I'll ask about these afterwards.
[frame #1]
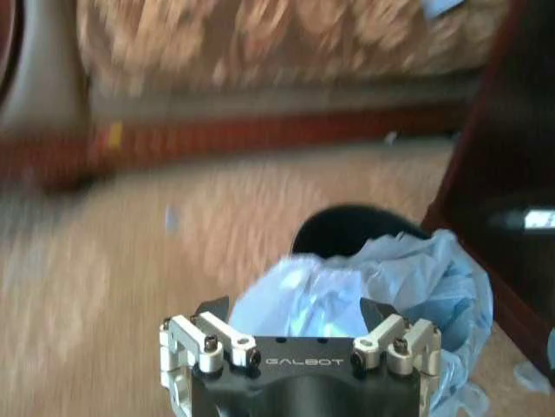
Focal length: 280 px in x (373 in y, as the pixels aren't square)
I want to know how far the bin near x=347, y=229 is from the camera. Estimated at 17.5 inches.
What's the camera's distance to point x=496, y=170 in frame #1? It's about 25.5 inches away.
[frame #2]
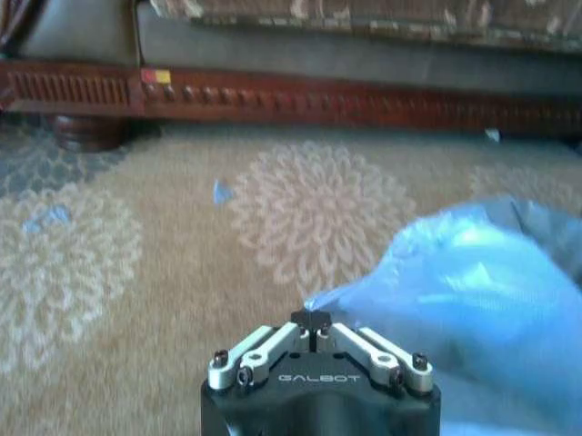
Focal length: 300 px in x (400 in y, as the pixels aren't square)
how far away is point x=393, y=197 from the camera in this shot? Roughly 29.0 inches.
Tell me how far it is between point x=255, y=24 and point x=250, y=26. approx 2.4 inches
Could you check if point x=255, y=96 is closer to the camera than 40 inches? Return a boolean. True
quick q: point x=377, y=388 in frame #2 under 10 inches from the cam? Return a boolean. True
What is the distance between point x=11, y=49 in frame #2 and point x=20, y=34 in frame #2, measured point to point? About 1.2 inches apart.
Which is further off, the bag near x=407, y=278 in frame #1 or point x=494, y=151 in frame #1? Point x=494, y=151 in frame #1 is farther.
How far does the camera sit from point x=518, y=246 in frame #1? Looks like 24.3 inches.
